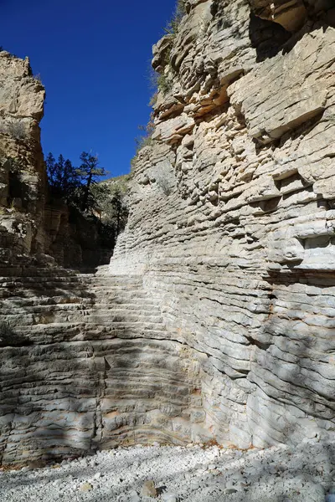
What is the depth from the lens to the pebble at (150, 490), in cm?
302.3
